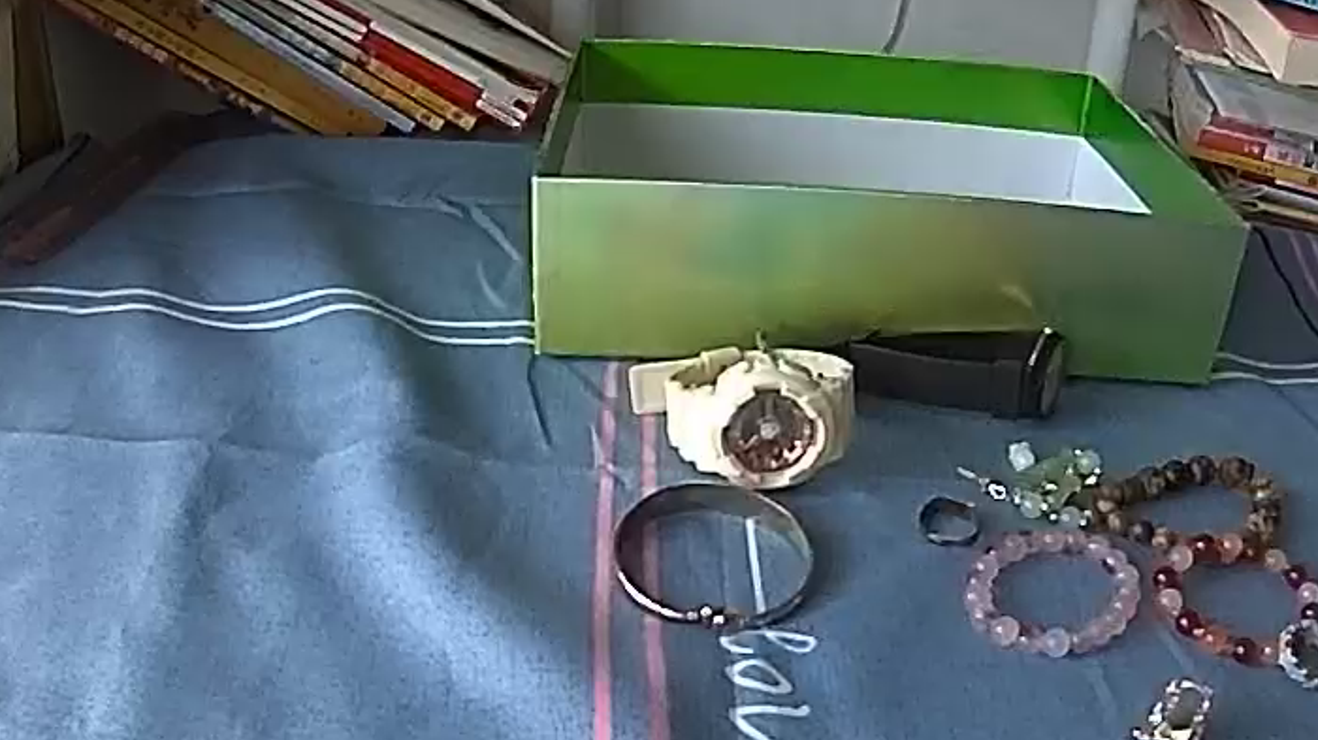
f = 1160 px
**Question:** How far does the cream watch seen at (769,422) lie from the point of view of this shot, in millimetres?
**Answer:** 364 mm

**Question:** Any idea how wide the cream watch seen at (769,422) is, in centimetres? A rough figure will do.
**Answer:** 6 cm

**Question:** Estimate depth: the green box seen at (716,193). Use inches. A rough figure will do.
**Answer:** 15 in

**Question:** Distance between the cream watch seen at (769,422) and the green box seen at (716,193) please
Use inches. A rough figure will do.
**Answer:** 3 in

